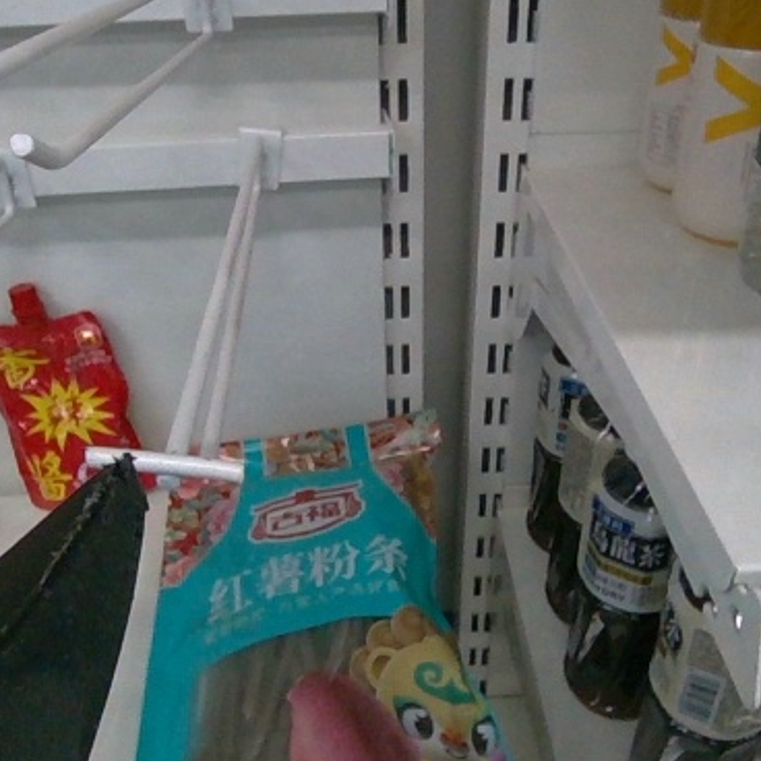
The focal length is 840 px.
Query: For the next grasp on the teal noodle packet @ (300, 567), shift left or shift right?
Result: left
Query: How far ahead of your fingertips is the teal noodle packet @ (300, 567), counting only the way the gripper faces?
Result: 0.276 metres
